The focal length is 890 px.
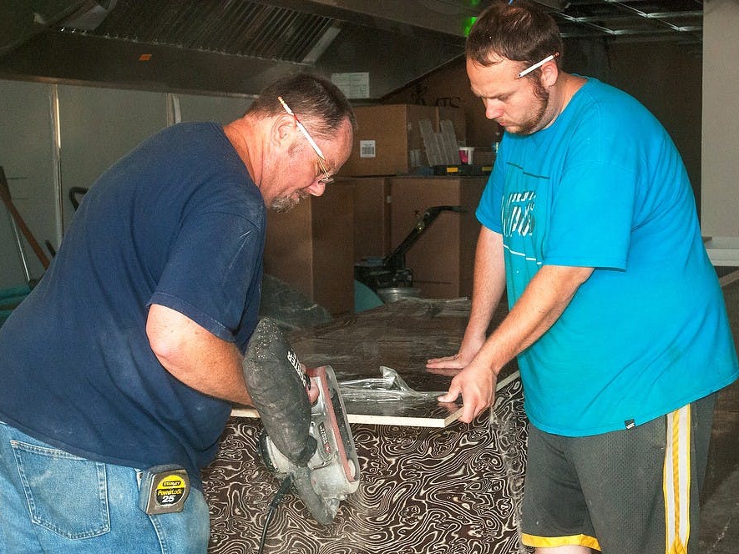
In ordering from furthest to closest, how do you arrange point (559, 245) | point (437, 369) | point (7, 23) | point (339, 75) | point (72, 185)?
1. point (339, 75)
2. point (72, 185)
3. point (7, 23)
4. point (437, 369)
5. point (559, 245)

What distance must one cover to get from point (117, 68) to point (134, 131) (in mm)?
471

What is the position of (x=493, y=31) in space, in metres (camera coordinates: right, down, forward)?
(0.24, -0.47, 1.68)

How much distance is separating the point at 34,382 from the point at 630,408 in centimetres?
107

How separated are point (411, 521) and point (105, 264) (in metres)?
1.11

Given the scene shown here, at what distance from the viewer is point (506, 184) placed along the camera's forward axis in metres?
1.96

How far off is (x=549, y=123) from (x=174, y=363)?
93cm

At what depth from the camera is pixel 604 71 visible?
8.74m

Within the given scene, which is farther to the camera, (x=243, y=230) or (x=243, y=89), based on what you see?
(x=243, y=89)

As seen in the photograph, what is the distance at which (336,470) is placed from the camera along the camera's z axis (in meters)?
1.59

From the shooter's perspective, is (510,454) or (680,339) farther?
(510,454)

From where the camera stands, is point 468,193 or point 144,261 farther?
point 468,193

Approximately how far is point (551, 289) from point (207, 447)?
678 mm

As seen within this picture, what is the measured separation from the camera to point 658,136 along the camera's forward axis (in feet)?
5.56

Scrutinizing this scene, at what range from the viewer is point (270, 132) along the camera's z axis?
1486 millimetres

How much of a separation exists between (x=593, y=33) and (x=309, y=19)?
4.07 metres

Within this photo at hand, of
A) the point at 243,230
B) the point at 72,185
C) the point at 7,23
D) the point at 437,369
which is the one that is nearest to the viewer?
the point at 243,230

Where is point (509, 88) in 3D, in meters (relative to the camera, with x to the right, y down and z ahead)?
(0.27, -0.36, 1.71)

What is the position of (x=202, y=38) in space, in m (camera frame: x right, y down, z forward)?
(-0.79, -1.12, 4.19)

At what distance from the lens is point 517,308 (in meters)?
1.66

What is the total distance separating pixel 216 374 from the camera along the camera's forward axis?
1.31 metres

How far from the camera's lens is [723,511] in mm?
3298

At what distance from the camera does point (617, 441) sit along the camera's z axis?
172 cm
